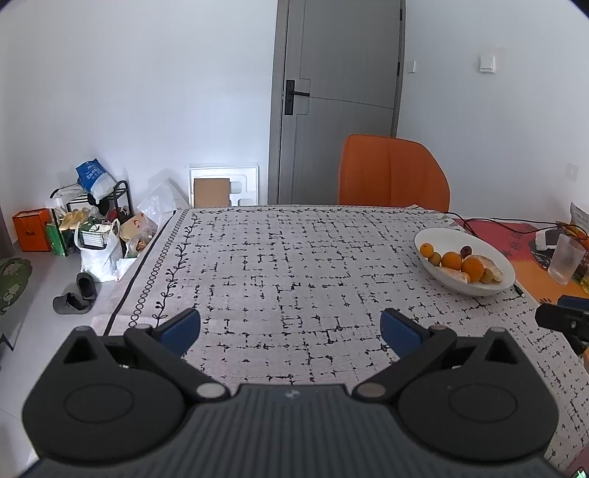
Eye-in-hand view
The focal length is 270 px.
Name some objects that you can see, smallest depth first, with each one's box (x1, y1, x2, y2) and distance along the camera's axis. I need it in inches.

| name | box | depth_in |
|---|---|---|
| bread piece | [439, 266, 469, 283] | 14.0 |
| orange fruit | [461, 257, 484, 282] | 15.2 |
| orange fruit | [441, 251, 462, 271] | 15.9 |
| orange fruit | [419, 243, 434, 258] | 16.6 |
| white oval bowl | [415, 228, 516, 296] | 19.3 |
| orange chair | [338, 135, 450, 212] | 35.3 |
| dark gray shoe | [53, 292, 92, 315] | 45.6 |
| white plastic bag | [116, 258, 137, 282] | 53.2 |
| dark gray shoe | [77, 272, 97, 301] | 53.8 |
| white plastic bag | [74, 220, 123, 282] | 55.5 |
| blue plastic bag | [76, 159, 116, 201] | 56.8 |
| gray door | [278, 0, 401, 204] | 58.4 |
| white plastic bag | [137, 179, 190, 229] | 61.7 |
| black metal rack | [50, 180, 134, 257] | 64.2 |

